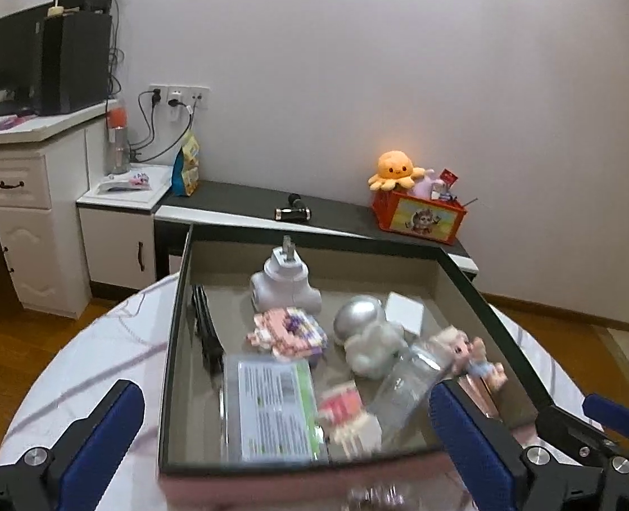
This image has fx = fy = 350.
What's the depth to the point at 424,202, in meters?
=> 1.239 meters
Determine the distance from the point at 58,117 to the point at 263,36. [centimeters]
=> 77.6 centimeters
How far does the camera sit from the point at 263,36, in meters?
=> 1.097 meters
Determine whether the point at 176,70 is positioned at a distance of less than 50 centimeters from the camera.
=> no
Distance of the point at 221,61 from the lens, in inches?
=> 44.6 inches
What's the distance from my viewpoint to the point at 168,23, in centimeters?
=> 102.3 centimeters
